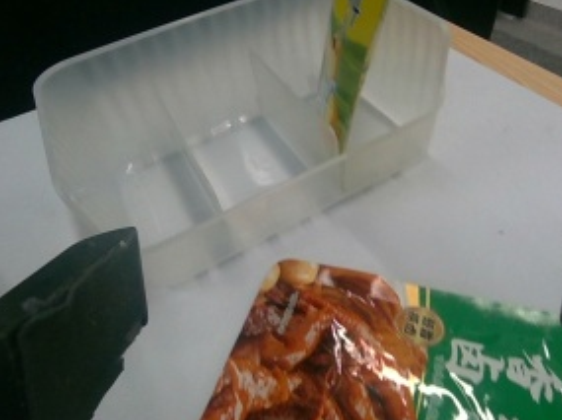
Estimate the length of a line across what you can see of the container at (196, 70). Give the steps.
Physical size ~ 24.1 cm
Edges: (57, 194), (446, 58)
Size in pixels = sqrt((446 - 57)**2 + (194 - 58)**2) = 412 px
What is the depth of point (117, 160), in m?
0.33
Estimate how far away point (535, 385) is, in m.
0.20
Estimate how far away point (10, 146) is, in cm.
38.2
